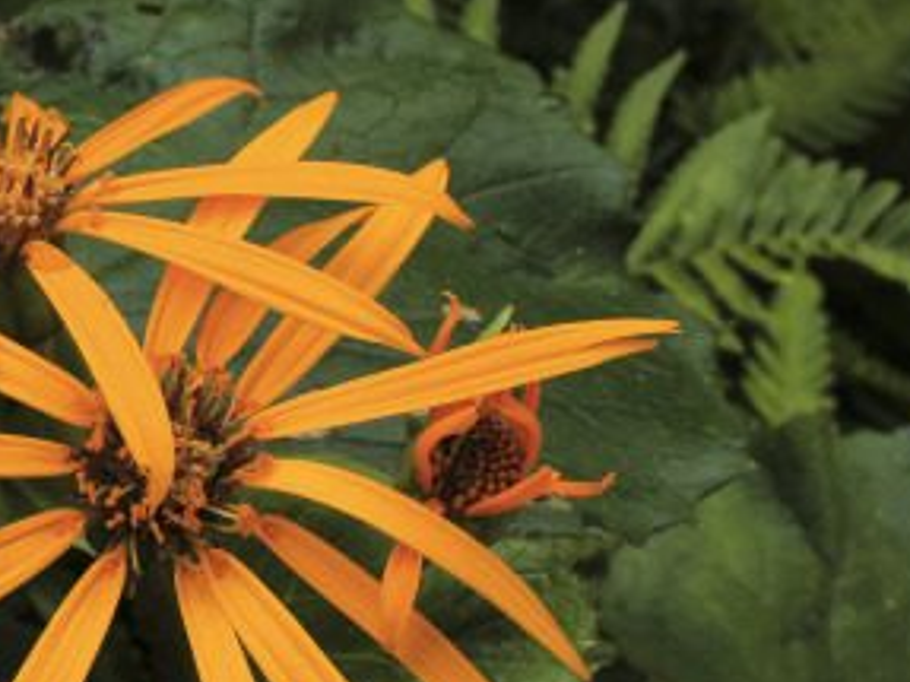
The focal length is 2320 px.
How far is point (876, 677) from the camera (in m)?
0.287
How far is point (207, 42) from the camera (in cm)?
28.0
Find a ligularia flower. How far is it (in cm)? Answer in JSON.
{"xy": [191, 537], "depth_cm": 20.7}
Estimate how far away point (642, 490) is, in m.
0.241
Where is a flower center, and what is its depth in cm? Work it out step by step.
Pixel: (191, 467)
Endpoints: (112, 540), (233, 382)
Size in the image = √((233 - 112)² + (540 - 382)²) = 199 px
Physical size ≈ 1.8 cm
Depth = focal length · physical size / size in the image = 2320 · 1.8 / 199 = 21.0 cm
